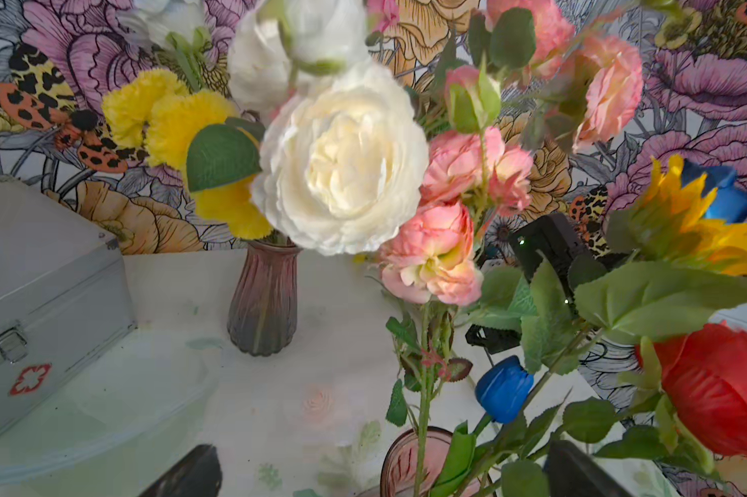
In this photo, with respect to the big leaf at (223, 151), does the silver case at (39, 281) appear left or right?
left

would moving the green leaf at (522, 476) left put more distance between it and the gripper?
nope

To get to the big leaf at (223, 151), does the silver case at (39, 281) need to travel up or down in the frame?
up

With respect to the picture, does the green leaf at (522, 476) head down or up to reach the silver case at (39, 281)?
up

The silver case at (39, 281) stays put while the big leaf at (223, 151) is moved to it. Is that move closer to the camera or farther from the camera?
farther

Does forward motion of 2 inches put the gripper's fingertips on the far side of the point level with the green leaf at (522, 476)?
nope

